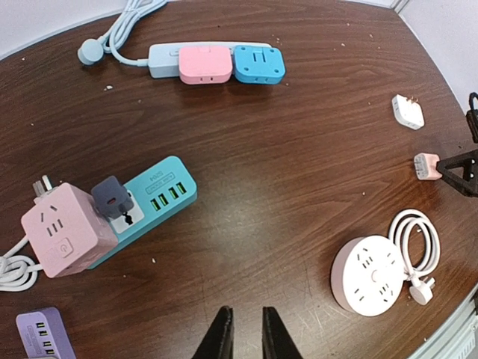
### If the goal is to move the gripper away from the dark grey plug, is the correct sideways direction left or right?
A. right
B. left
A

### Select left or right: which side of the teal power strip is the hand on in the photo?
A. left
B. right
B

